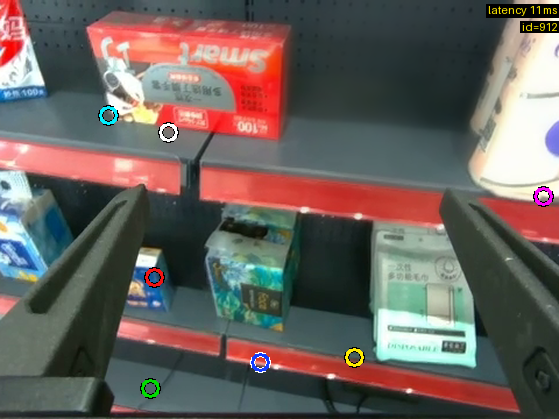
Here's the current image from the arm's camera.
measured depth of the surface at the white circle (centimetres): 50
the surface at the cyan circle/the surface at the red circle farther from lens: surface at the red circle
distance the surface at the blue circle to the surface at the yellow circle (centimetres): 17
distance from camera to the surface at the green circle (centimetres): 93
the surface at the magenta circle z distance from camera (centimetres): 41
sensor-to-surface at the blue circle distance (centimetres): 68
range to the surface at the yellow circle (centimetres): 68
